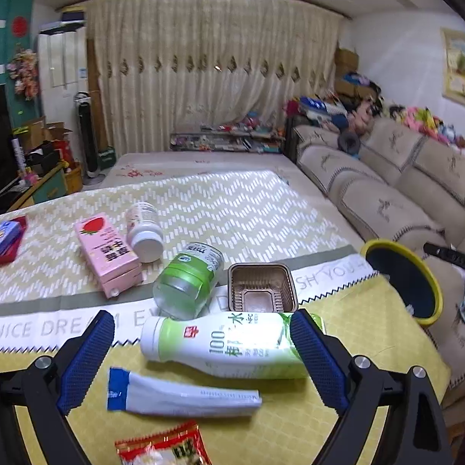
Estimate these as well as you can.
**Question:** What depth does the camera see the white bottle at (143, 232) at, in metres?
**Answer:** Roughly 0.268m.

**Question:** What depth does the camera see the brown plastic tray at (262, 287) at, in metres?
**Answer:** Roughly 0.258m.

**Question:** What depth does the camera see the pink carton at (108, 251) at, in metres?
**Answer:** Roughly 0.246m.

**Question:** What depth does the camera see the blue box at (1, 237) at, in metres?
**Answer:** Roughly 0.279m.

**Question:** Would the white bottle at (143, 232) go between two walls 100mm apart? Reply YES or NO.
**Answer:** YES

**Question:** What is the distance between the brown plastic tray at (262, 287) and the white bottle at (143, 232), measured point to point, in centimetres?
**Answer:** About 15.0cm.

